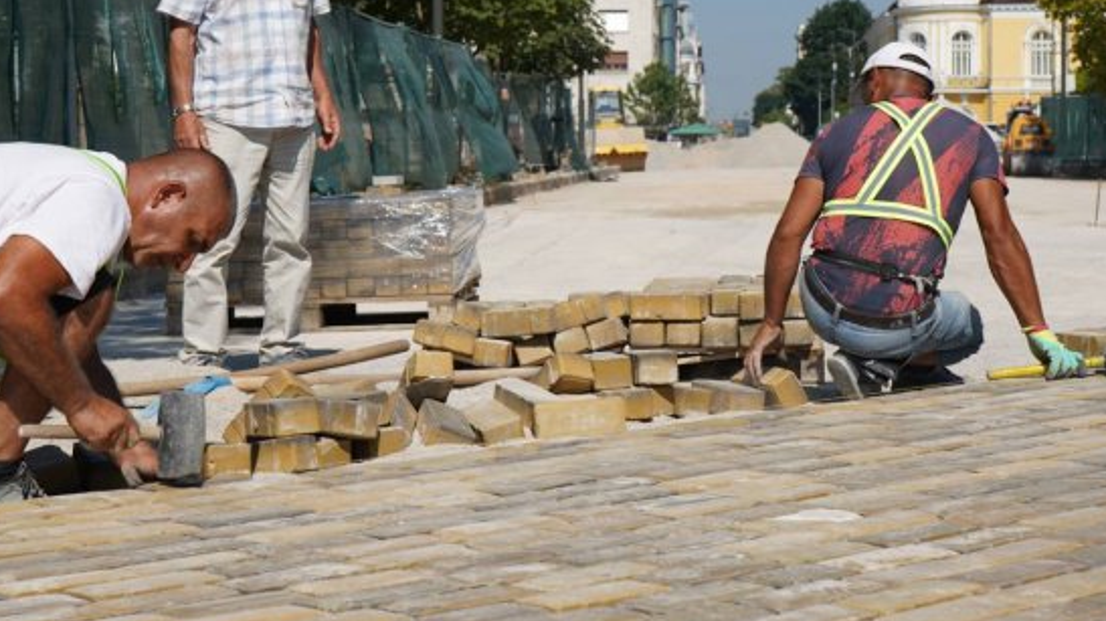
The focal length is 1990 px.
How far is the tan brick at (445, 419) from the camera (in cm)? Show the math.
Edge pixels: (417, 430), (476, 430)
Physical size ~ 18.3 cm
Size in the image = 476 - 417 = 59 px
Distance = focal length * physical size / size in the image = 1990 * 18.3 / 59 = 617.2 cm
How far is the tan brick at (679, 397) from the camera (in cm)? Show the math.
Edge pixels: (654, 387), (710, 412)
Physical size ~ 21.0 cm
Size in the image = sqrt((710 - 654)**2 + (412 - 387)**2) = 61 px
Distance = focal length * physical size / size in the image = 1990 * 21.0 / 61 = 685.1 cm
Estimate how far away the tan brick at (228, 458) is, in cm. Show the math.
Edge pixels: (205, 460), (252, 460)
Physical size ~ 12.9 cm
Size in the image = 252 - 205 = 47 px
Distance = focal length * physical size / size in the image = 1990 * 12.9 / 47 = 546.2 cm
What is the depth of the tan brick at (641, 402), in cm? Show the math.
Edge pixels: (600, 393), (672, 410)
Physical size ~ 24.6 cm
Size in the image = sqrt((672 - 600)**2 + (410 - 393)**2) = 74 px
Distance = focal length * physical size / size in the image = 1990 * 24.6 / 74 = 661.5 cm
